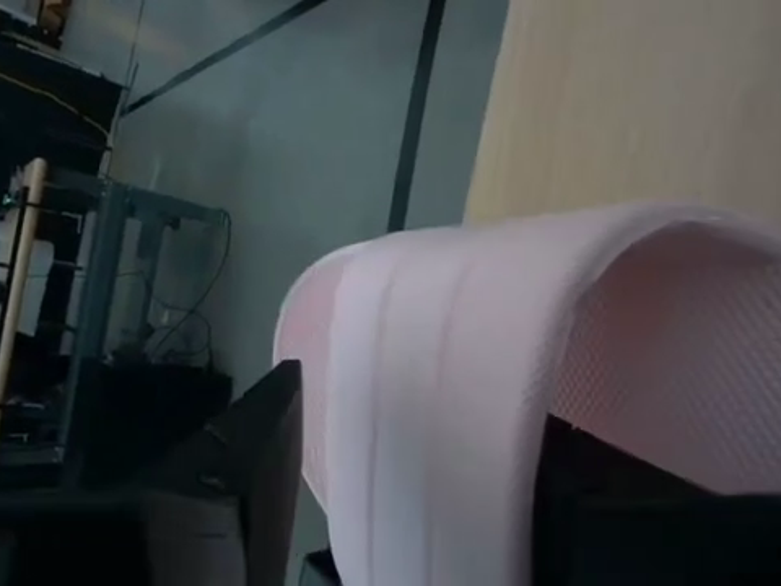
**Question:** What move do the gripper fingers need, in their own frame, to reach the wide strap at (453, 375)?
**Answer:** For the tool tip to get to the wide strap at (453, 375), move it 1.0 cm to the right, 1.7 cm up and 2.4 cm back.

